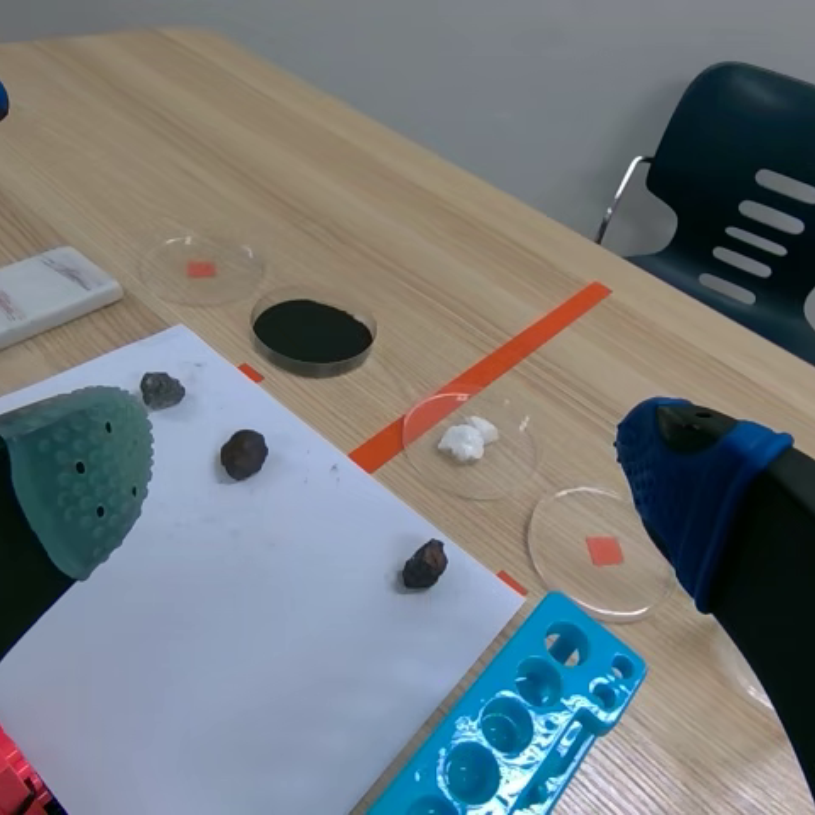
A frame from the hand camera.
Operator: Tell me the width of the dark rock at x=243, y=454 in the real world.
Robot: 0.026 m
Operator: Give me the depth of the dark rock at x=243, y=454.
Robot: 0.375 m
